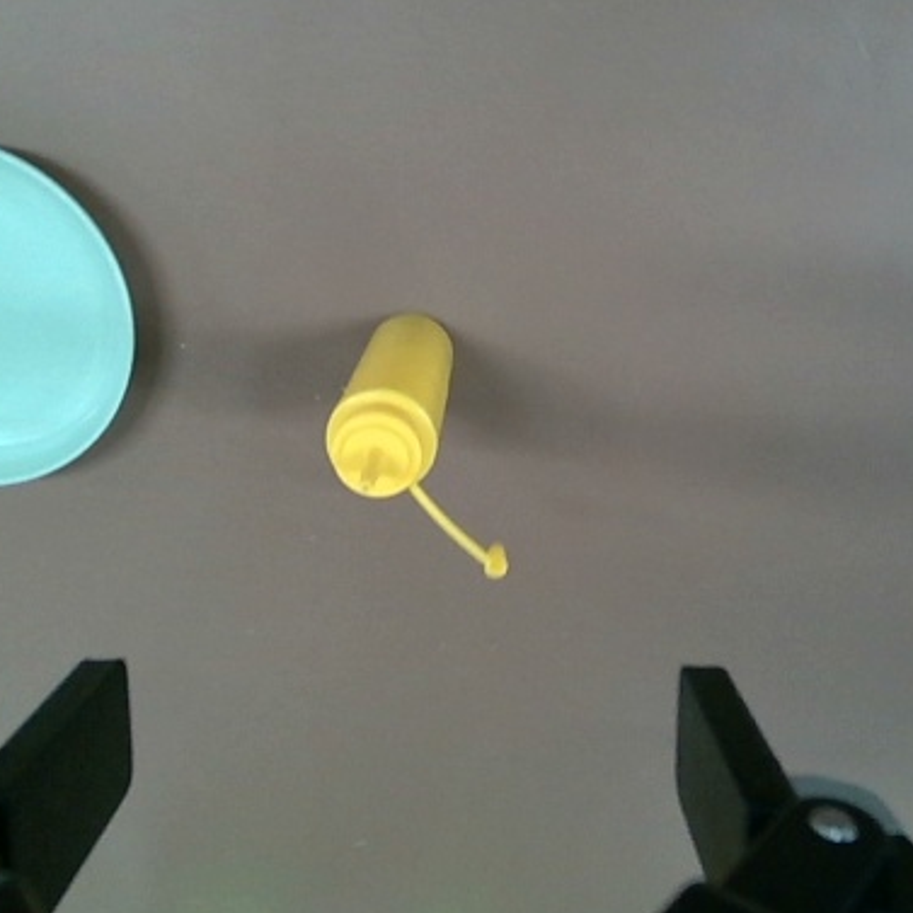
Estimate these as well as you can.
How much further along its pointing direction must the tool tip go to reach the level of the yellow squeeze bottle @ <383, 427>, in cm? 22.6 cm
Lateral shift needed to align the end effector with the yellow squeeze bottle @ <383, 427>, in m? 0.024 m to the left
